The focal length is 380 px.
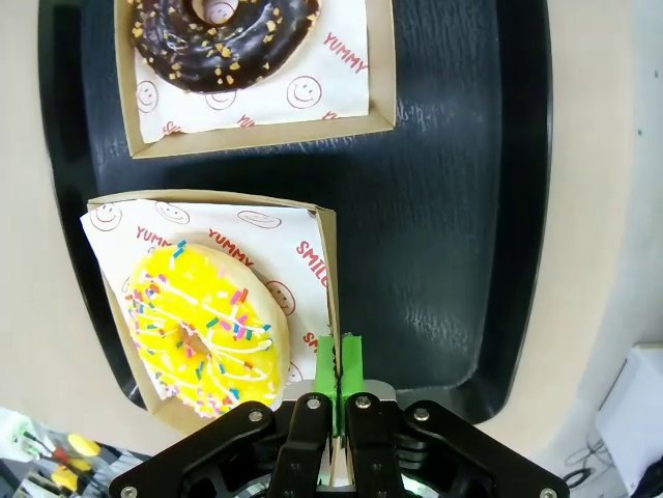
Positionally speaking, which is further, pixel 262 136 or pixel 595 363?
pixel 595 363

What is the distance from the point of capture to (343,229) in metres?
0.214

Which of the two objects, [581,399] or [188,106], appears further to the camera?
[581,399]

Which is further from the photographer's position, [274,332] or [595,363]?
[595,363]

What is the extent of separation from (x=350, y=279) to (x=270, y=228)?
0.089m

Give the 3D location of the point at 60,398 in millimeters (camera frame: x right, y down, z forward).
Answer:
(-305, 158, 320)

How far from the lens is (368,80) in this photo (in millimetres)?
165

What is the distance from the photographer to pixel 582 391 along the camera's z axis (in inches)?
52.37

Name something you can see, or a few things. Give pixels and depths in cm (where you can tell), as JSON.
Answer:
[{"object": "square brown paper-lined cardboard box", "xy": [322, 272], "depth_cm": 15.4}, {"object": "yellow sprinkled ring donut", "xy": [203, 328]}, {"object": "chocolate donut", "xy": [223, 30], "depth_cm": 14.0}, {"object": "black plastic tray", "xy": [465, 208], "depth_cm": 20.4}]

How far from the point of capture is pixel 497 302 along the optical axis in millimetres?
220

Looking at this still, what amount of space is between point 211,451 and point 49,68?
23.4 centimetres

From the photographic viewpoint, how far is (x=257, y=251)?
0.152m

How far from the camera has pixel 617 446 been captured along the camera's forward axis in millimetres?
1167

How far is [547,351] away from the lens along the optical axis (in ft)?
0.794

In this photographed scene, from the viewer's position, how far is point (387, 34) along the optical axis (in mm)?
143

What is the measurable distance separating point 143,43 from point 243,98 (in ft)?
0.195

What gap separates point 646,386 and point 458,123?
5.310ft

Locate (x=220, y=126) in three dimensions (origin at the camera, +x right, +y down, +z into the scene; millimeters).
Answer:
(-56, -66, 174)
